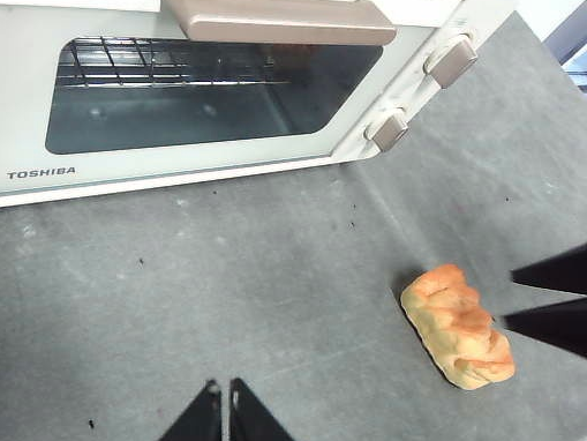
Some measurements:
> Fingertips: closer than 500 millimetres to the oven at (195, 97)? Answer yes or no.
Yes
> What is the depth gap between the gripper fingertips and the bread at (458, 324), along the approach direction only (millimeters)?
275
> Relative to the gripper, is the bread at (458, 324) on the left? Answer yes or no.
No
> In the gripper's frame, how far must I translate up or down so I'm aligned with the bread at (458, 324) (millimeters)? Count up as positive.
-122
